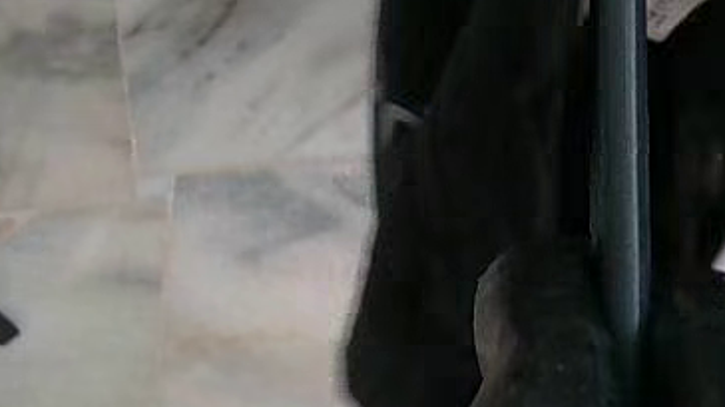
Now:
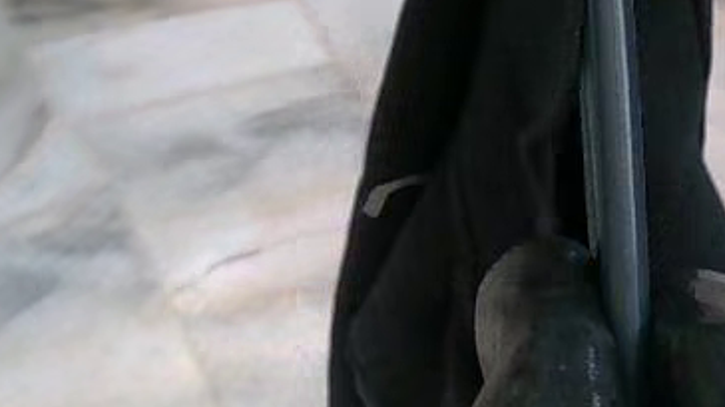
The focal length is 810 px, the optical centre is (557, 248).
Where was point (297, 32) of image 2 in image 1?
hidden
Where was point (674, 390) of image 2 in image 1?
on the gripper
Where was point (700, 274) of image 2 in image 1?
on the gripper
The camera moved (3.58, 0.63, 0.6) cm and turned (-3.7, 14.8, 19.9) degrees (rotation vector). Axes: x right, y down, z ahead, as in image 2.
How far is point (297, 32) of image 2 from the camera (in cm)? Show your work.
Same point in image 1: hidden, so can't triangulate
Depth ~ 100.3 cm
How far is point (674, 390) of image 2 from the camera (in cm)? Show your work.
Same point in image 1: it moves with the camera, so can't triangulate
Depth ~ 6.8 cm
